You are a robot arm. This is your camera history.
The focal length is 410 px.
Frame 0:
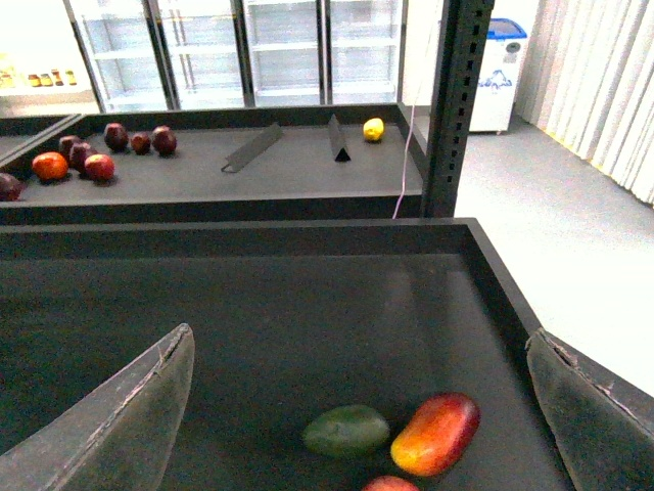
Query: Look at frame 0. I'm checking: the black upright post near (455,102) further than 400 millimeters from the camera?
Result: Yes
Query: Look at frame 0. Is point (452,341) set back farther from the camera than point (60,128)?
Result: No
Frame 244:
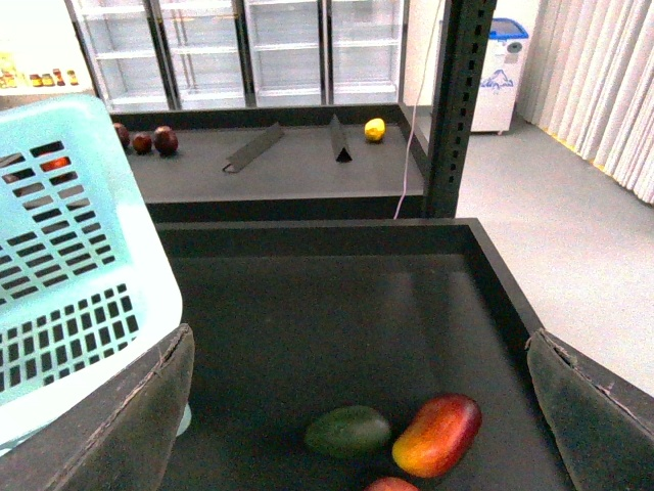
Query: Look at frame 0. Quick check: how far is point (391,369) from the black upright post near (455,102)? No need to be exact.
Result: It's about 455 millimeters.
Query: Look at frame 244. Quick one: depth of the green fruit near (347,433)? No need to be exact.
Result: That's 458 millimeters.
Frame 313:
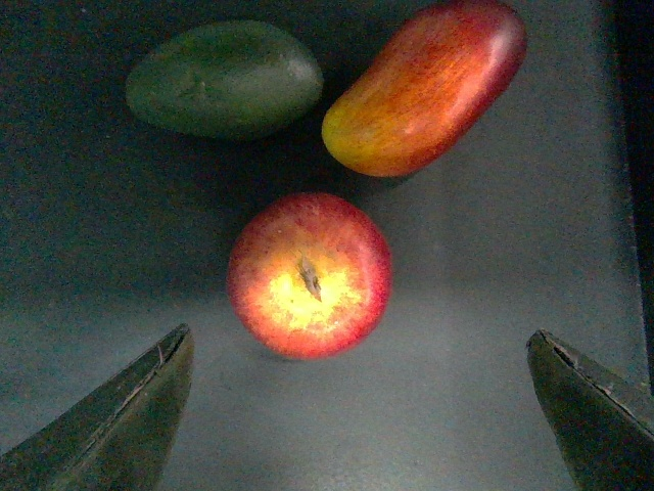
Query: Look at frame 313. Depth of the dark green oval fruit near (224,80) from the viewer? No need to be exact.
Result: That's 190 millimeters.
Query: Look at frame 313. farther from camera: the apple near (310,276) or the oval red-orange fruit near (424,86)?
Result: The oval red-orange fruit, it's more distant.
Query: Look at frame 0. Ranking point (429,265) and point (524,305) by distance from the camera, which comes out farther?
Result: The farther one is point (429,265).
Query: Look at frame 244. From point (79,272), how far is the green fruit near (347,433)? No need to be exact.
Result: That's roughly 344 millimeters.
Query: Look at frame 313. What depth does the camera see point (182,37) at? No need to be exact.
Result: That's 190 millimeters.
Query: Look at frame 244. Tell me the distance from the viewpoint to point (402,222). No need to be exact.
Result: I'd estimate 808 millimeters.
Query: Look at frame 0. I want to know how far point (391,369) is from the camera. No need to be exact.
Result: The depth is 590 millimeters.
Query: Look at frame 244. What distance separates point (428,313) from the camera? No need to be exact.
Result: About 690 millimeters from the camera.
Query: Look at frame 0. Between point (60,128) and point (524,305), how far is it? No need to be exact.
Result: The distance is about 1541 millimeters.
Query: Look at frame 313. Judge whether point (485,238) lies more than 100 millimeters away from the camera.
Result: Yes
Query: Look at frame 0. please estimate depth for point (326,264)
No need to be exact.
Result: That's 814 millimeters.
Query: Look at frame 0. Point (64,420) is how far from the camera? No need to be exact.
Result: Its depth is about 66 millimeters.
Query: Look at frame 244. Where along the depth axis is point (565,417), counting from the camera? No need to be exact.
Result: About 85 millimeters.
